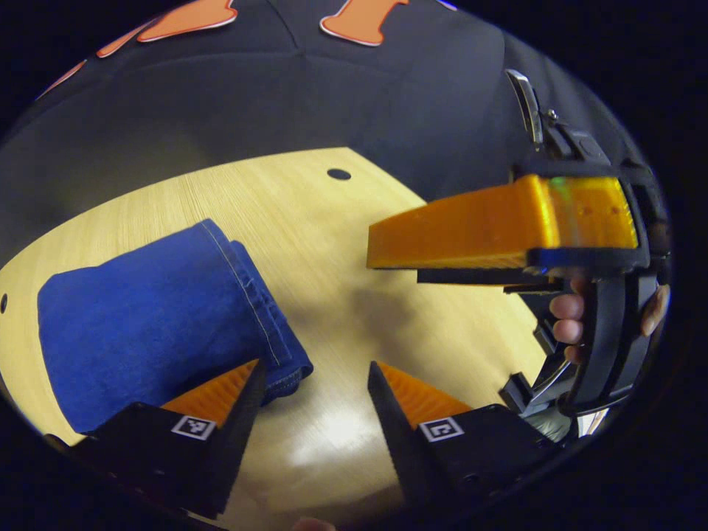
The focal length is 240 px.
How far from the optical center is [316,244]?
362 mm

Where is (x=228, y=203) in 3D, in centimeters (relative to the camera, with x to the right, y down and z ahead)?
(-21.9, -12.9, 36.4)

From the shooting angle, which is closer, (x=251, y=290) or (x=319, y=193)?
(x=251, y=290)

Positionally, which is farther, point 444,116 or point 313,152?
point 313,152

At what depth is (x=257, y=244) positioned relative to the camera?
32.6 cm

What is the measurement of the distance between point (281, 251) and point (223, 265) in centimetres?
11.3

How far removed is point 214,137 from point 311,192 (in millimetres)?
251

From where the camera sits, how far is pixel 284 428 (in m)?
0.185

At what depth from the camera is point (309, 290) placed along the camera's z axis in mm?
306

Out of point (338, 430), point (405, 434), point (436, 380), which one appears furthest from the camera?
point (436, 380)

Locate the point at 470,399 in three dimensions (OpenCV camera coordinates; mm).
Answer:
(190, 227, 275)

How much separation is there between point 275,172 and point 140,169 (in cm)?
30.6

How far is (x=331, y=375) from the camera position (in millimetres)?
243

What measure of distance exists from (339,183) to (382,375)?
0.477 meters

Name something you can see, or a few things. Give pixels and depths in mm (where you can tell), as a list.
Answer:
- blue jeans [155,317]
- light wooden table [318,214]: 412 mm

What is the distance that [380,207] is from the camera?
0.488 meters

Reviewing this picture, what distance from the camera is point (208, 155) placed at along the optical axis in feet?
1.273

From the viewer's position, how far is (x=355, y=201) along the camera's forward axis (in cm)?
47.3
